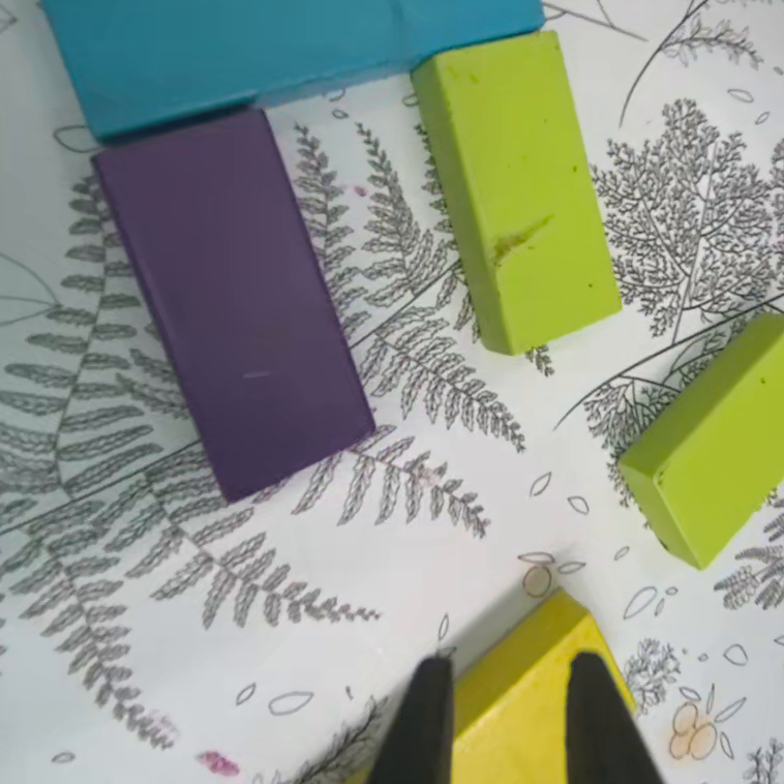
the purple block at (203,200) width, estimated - 3 centimetres
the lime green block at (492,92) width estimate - 3 centimetres
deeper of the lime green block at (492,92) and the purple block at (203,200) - The lime green block
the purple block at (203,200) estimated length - 6 centimetres
